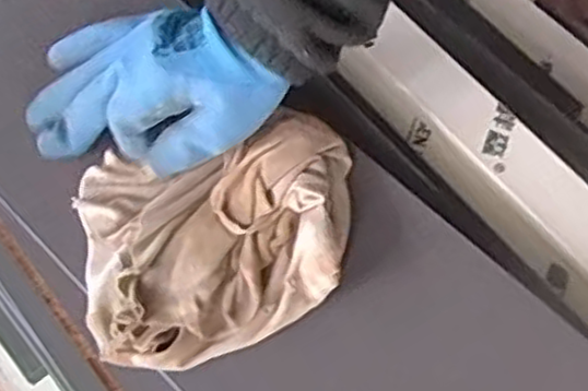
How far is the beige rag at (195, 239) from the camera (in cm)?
46.0
